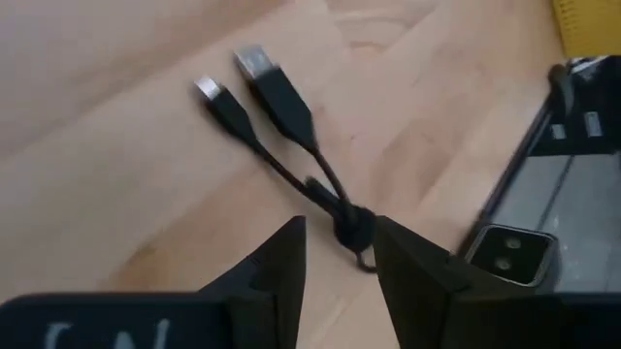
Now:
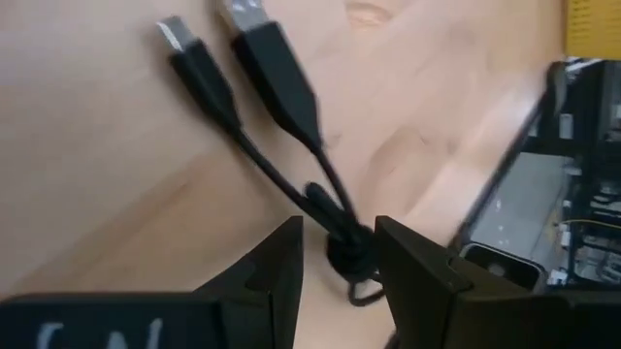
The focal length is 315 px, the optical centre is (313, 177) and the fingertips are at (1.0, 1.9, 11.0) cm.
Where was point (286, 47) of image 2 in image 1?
[289, 82]
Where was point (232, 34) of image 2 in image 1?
[248, 80]
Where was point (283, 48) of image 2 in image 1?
[286, 83]
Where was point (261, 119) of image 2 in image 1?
[274, 133]
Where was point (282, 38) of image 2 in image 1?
[285, 77]
